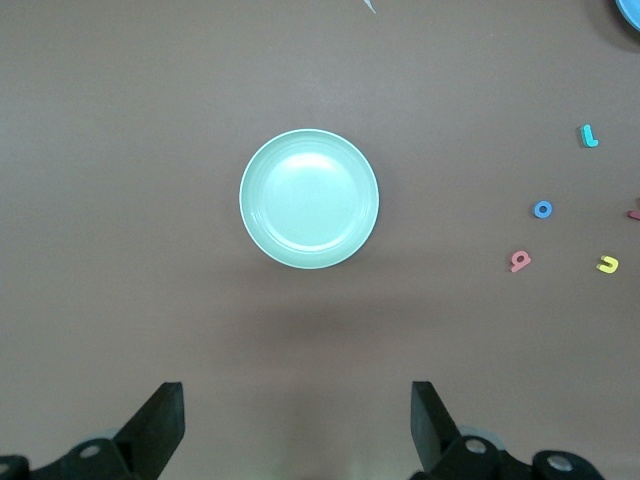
Operator: How much do I need to move up or down, in my own frame, to center the gripper on the blue plate at (x=307, y=187) in inches? Leave out the unit. Use signs: + is up.
Robot: 4.3
Operator: Give the along-axis distance from the fingertip plane to the blue plate at (x=307, y=187). (Unit: inches) Leave out the unit.
Robot: 16.1
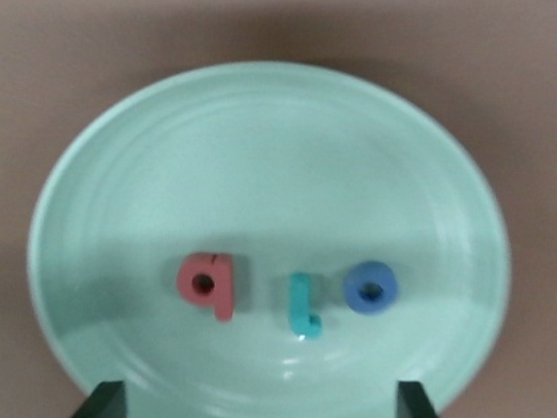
Operator: How much do I need to move up or down, in my own frame, to center the gripper on the green plate at (x=288, y=167) in inches? Leave out the unit. Use signs: + is up.
Robot: 2.9
Operator: Give the along-axis distance from the fingertip plane to the green plate at (x=288, y=167). (Unit: inches) Leave out the unit.
Robot: 2.2
